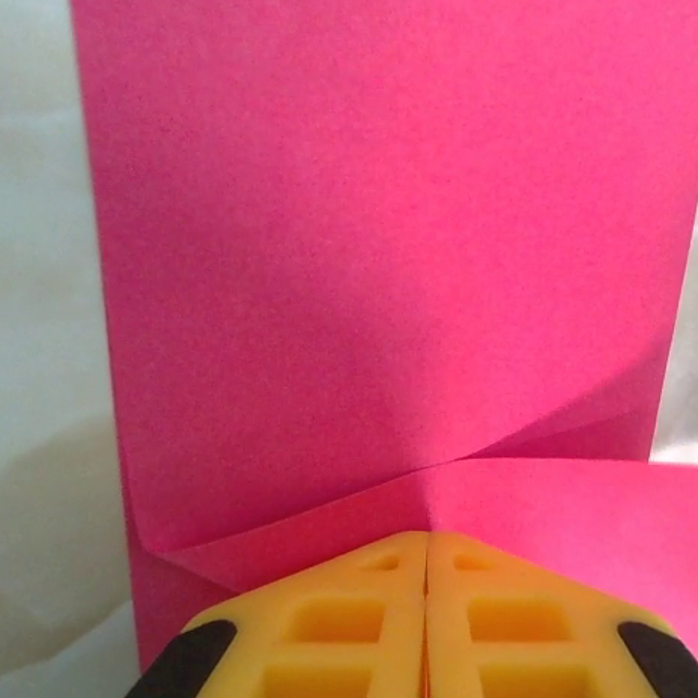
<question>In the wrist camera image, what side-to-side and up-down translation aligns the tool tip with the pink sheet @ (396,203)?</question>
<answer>Left: 4 mm, up: 55 mm</answer>
